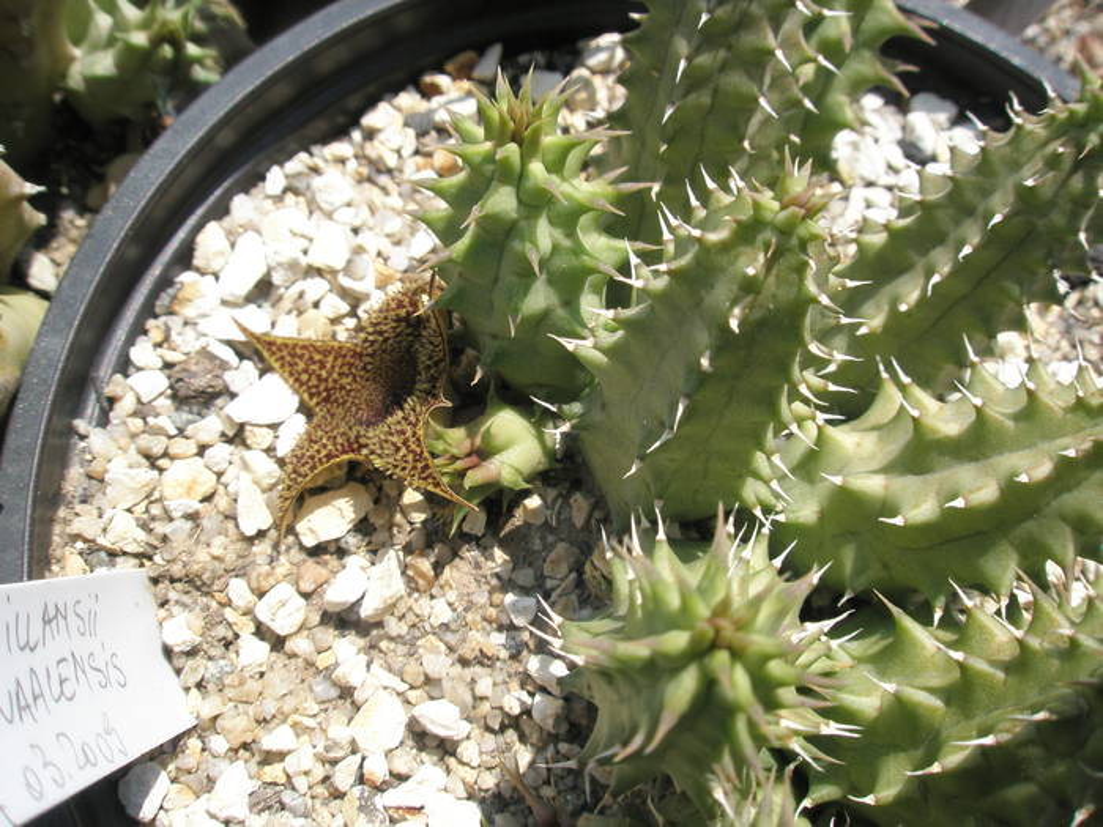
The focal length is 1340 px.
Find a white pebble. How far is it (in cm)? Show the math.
Pixel: (331, 514)
Endpoints: (298, 534), (366, 492)
Size in pixels = √((366 − 298)² + (534 − 492)²) = 80 px
Physical size ≈ 1.1 cm
Distance = focal length × physical size / size in pixels = 1340 × 1.1 / 80 = 18.4 cm
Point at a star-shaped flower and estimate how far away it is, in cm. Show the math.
Pixel: (364, 396)
Endpoints: (282, 531), (427, 295)
Size in pixels = √((427 − 282)² + (531 − 295)²) = 277 px
Physical size ≈ 3.6 cm
Distance = focal length × physical size / size in pixels = 1340 × 3.6 / 277 = 17.4 cm
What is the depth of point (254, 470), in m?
0.180
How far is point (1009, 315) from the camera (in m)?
0.158
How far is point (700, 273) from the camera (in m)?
0.135
